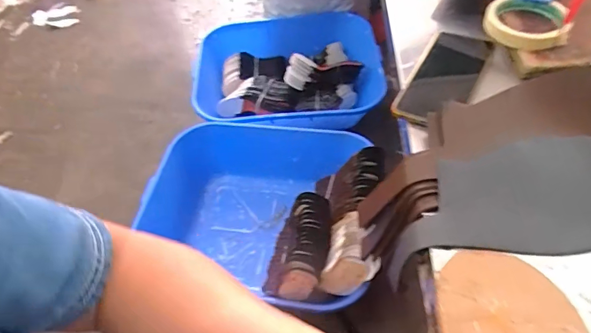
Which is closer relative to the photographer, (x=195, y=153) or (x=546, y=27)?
(x=546, y=27)

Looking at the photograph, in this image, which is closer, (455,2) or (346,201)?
(455,2)

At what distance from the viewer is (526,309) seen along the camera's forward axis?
12.97 inches

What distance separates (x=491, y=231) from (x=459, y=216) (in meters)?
0.029

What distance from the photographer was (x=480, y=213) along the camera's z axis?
38.1 cm

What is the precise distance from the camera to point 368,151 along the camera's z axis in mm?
1074

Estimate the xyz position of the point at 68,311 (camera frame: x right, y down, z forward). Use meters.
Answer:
(-0.137, 0.088, 0.257)

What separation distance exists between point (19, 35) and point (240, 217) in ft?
4.807

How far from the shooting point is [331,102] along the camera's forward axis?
148.3 centimetres

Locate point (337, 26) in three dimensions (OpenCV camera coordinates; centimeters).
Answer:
(15.4, -51.9, 159.9)

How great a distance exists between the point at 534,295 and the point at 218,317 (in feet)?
0.835

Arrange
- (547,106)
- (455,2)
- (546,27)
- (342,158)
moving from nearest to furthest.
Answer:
(547,106), (546,27), (455,2), (342,158)

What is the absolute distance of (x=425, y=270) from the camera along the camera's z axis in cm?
38.0

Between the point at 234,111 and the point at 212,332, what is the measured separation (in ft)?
4.197

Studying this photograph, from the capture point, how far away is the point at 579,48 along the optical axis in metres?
0.492

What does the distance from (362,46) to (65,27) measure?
1.383m

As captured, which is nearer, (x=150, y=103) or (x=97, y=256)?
(x=97, y=256)

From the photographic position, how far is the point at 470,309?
33.3cm

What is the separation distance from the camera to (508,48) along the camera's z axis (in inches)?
20.32

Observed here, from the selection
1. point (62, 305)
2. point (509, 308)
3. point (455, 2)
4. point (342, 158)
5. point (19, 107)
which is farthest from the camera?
point (19, 107)

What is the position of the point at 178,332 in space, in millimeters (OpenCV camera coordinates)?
(-70, 99, 252)

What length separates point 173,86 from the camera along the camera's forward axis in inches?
67.01

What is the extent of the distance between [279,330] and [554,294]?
0.241 metres
